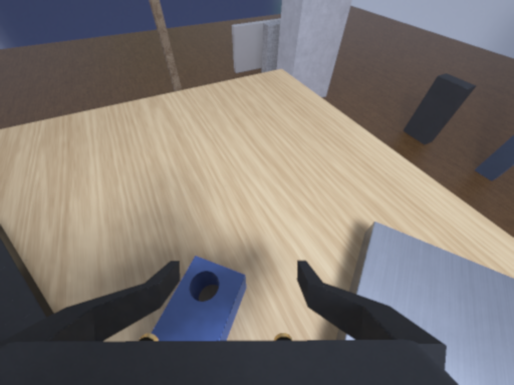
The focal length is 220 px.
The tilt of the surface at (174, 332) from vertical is 90°.
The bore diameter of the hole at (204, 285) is 21 millimetres.
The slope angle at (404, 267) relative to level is 0°.
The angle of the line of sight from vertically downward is 39°.
